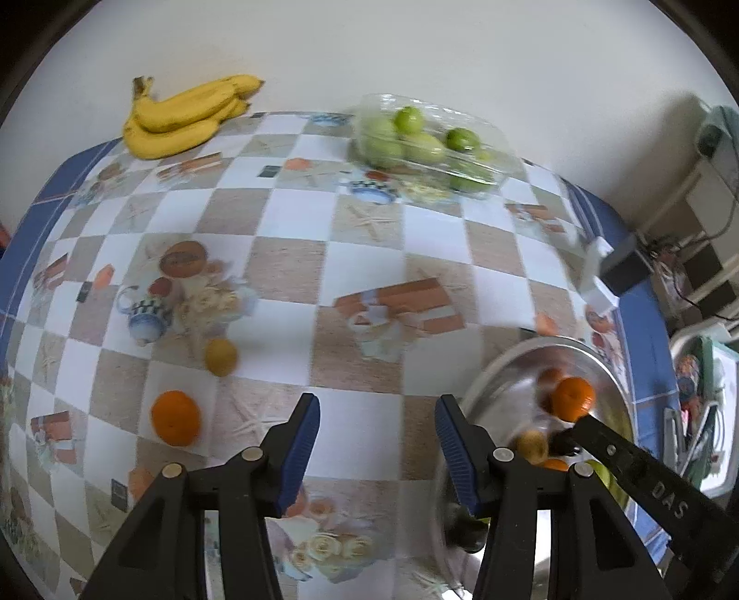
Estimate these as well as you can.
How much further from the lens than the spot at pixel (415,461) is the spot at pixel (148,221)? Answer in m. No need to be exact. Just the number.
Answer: 0.04
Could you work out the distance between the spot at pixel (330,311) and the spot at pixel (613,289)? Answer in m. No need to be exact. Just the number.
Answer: 0.31
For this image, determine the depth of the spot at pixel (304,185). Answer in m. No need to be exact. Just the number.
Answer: 0.26
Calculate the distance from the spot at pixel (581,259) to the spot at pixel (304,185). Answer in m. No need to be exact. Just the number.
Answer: 0.36
